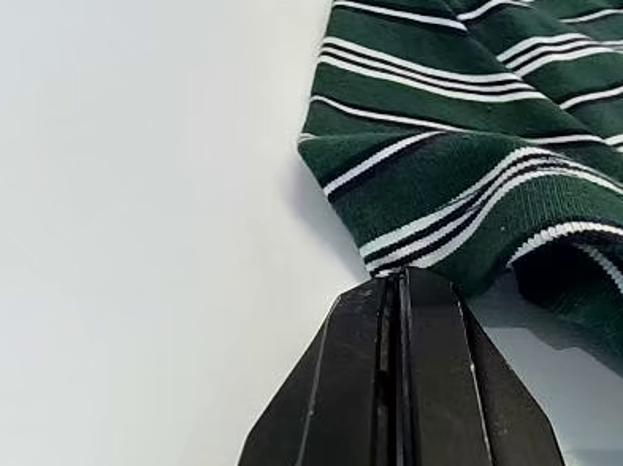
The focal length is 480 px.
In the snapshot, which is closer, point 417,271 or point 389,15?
point 417,271

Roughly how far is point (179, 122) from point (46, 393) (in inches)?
3.16

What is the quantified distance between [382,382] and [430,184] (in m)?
0.056

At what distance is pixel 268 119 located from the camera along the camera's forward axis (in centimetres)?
15.4

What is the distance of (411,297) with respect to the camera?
7.5 cm

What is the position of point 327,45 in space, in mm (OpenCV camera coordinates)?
(5, -58, 156)

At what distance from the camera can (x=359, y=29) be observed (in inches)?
6.20

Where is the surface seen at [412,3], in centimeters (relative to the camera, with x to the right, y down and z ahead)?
(3.4, -7.6, 16.3)

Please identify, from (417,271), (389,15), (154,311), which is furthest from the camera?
(389,15)

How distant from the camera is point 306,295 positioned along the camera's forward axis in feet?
0.381

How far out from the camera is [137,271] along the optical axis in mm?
117

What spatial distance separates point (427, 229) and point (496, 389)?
49mm

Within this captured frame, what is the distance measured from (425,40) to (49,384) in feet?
0.465

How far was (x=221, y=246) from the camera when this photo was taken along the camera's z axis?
122mm

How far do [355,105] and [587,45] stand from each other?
0.310 ft

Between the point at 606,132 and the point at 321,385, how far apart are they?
13.5 cm

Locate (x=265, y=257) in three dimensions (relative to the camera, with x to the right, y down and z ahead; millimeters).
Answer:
(-11, 6, 121)

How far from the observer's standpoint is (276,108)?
158mm

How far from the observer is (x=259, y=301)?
0.114 m

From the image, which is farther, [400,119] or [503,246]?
[400,119]

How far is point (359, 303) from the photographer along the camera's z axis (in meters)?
0.077

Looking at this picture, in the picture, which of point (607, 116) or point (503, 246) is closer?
point (503, 246)

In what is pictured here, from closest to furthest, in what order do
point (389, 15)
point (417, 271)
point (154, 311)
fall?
point (417, 271), point (154, 311), point (389, 15)
